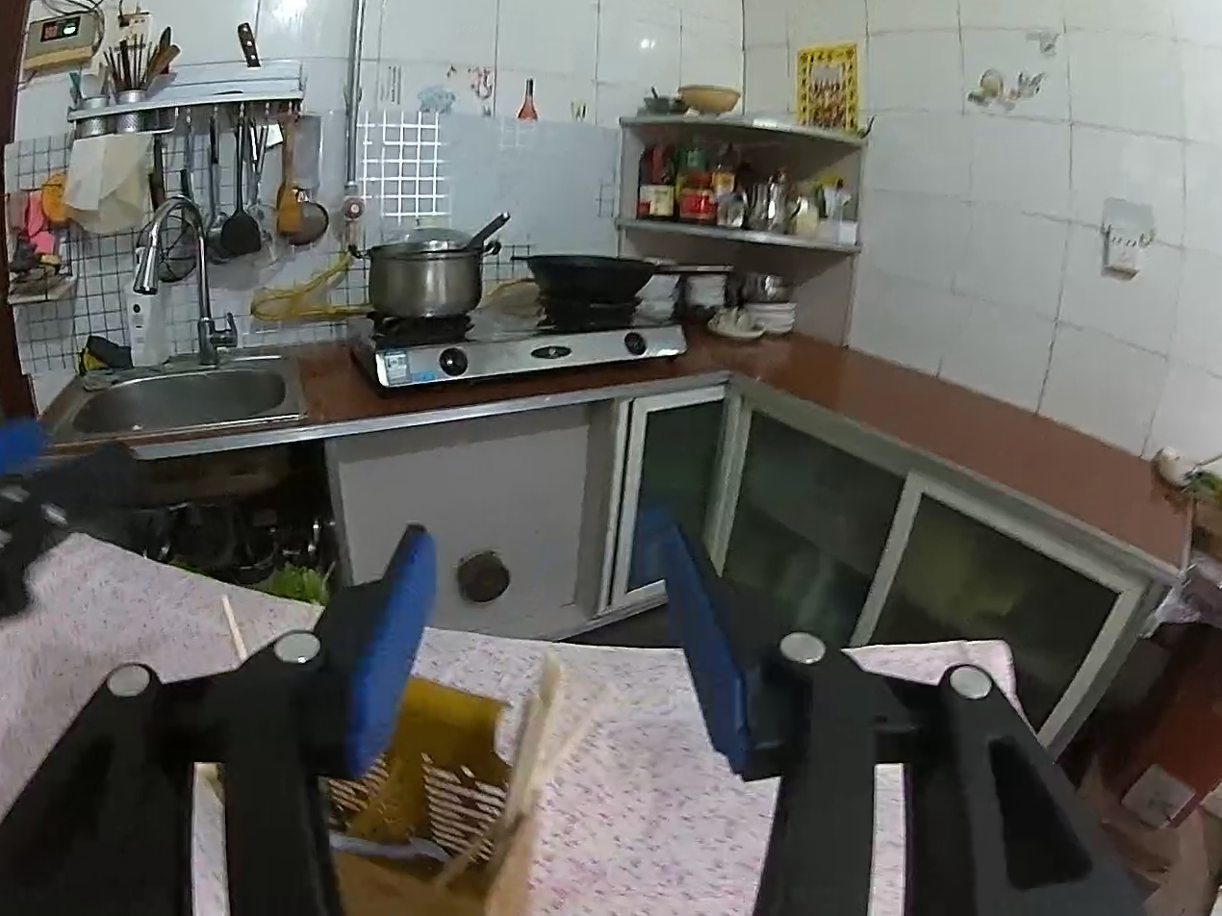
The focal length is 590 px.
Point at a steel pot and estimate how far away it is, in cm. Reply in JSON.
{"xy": [424, 279], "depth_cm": 116.8}
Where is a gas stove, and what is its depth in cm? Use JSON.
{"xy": [397, 353], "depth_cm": 107.0}
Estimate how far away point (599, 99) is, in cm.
166.6
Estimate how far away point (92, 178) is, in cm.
95.3
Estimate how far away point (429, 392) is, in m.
1.118
